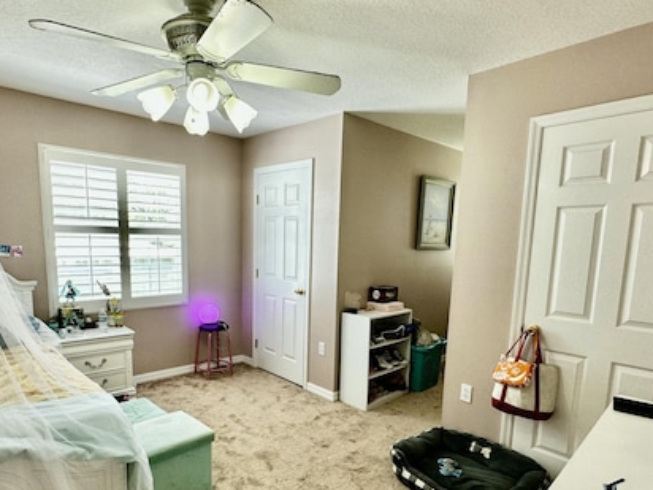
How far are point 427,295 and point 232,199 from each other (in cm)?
244

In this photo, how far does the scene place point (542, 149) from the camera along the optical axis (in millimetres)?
2453

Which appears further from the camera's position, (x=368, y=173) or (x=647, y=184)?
(x=368, y=173)

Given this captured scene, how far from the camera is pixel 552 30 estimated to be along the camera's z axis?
2.24m

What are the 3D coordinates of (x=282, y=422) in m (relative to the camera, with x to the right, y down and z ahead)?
(-0.35, 1.42, 3.01)

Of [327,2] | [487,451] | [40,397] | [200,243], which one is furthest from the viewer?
[200,243]

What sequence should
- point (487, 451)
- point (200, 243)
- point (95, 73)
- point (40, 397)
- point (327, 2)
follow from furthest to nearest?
point (200, 243)
point (95, 73)
point (487, 451)
point (327, 2)
point (40, 397)

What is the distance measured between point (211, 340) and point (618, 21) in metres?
3.93

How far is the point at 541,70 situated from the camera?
2.49 metres

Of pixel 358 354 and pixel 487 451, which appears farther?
pixel 358 354

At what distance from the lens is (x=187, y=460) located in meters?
1.96

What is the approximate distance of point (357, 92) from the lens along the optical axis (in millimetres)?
3130

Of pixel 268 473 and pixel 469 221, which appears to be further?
pixel 469 221

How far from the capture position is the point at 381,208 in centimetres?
394

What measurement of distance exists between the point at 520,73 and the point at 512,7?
0.62m

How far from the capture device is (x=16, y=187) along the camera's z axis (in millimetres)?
3123

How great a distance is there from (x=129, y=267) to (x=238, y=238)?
4.03 ft

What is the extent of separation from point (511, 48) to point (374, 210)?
1724 mm

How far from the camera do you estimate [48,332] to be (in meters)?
2.43

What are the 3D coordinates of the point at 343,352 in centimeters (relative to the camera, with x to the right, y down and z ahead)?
(14, 99, 353)

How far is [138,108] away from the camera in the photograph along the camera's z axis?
11.8ft

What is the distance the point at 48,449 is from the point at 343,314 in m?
2.47

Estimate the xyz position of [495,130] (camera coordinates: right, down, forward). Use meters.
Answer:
(1.03, -0.67, 2.65)
